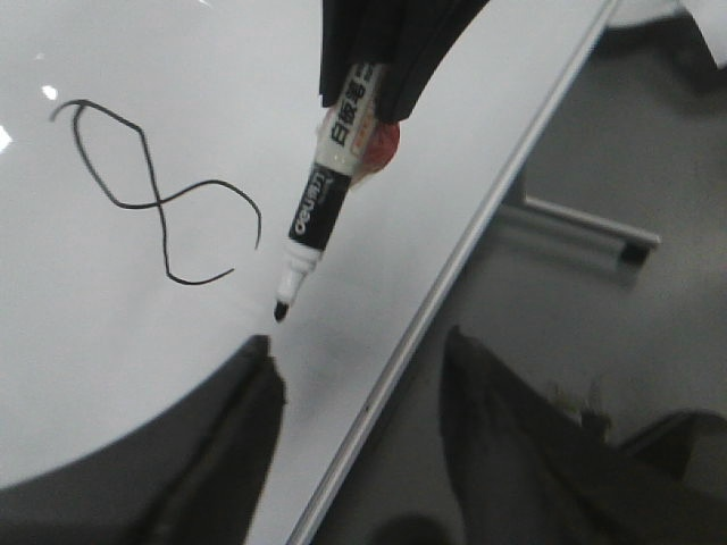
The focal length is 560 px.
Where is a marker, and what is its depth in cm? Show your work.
Location: (349, 124)
Opposite edges: (277, 296), (374, 65)
Span in pixels = √((374 − 277)² + (296 − 65)²) = 251 px
Real span ≈ 8.7 cm
Depth = focal length × real span / span in pixels = 560 × 8.7 / 251 = 19.4 cm
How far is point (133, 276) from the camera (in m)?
0.326
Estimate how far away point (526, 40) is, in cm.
53.7
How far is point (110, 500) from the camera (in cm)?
6.1
